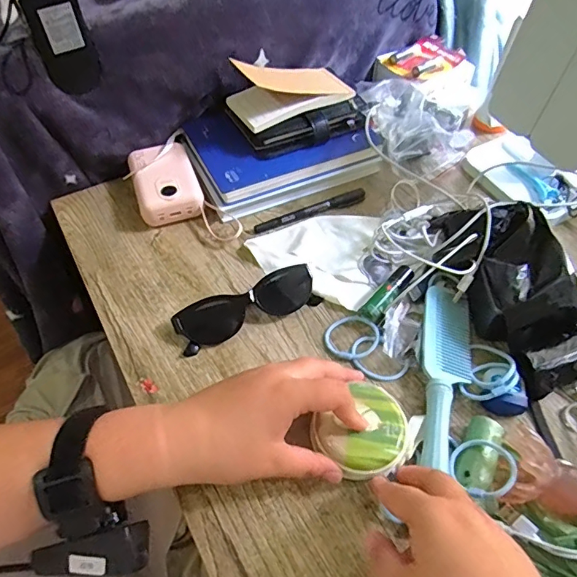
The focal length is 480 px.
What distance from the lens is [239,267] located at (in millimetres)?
503

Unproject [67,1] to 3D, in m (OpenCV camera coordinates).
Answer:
(-0.201, -0.261, 0.436)

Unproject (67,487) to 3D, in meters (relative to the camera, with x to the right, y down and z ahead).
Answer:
(-0.139, 0.125, 0.302)

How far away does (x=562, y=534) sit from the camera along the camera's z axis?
330mm

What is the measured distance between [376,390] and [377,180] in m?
0.303

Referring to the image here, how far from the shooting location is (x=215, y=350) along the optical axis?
0.439 meters

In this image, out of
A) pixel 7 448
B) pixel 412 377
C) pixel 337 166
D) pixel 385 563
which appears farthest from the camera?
pixel 337 166

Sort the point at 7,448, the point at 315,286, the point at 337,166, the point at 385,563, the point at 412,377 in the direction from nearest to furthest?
the point at 385,563
the point at 7,448
the point at 412,377
the point at 315,286
the point at 337,166

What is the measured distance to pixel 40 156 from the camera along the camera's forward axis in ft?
1.662

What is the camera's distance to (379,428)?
36.5 cm

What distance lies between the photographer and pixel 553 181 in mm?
563

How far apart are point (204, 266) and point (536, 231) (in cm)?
32.3

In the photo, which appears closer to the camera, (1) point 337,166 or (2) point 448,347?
(2) point 448,347

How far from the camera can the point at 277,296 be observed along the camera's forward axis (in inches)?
18.35

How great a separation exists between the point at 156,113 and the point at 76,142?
9.4 centimetres

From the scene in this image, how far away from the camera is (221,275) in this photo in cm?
49.6

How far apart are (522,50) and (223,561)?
0.555 m

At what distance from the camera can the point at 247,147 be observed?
0.552 meters

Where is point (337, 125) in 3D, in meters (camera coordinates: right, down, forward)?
(0.058, -0.192, 0.566)

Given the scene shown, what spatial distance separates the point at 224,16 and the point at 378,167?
243 millimetres

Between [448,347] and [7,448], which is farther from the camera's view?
[448,347]

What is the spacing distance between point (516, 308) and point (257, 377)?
232mm

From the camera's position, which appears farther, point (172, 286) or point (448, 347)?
point (172, 286)
